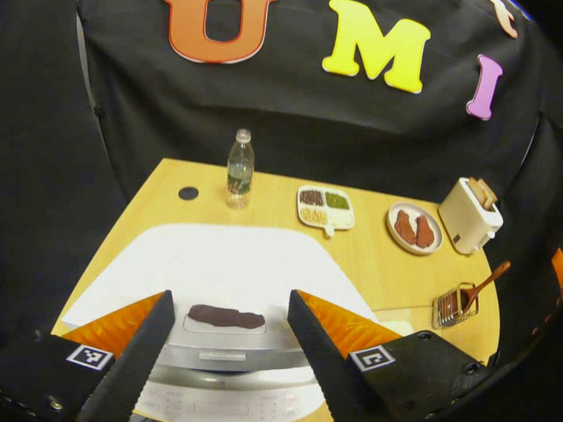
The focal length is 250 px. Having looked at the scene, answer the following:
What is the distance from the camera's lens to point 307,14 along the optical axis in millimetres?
458

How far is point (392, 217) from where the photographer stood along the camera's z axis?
0.632 m

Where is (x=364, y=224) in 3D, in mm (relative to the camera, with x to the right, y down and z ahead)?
(218, 41, 619)

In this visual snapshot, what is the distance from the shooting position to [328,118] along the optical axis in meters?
0.685

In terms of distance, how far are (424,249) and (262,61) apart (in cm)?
71.8

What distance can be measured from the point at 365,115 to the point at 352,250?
0.469 metres

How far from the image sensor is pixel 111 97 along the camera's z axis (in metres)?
0.565

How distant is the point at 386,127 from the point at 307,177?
1.098ft

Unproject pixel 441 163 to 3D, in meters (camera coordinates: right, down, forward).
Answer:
(0.609, -0.183, 0.764)

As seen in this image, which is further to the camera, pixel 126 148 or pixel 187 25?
pixel 126 148

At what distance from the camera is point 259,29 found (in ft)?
1.604

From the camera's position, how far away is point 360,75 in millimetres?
596

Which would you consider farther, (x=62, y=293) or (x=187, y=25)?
(x=62, y=293)

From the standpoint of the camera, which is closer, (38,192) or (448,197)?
(38,192)

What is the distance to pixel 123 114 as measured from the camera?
0.617 metres

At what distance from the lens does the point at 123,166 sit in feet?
2.480

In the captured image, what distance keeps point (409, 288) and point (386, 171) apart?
1.614ft

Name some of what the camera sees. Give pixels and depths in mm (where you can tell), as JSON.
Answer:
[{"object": "clear water bottle", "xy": [239, 169]}, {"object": "wooden spoon", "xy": [481, 285]}, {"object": "wire chopstick holder", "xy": [452, 306]}, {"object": "white toaster", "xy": [468, 215]}, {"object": "plate", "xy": [414, 230], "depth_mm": 611}, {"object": "rice cooker", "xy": [218, 276]}]
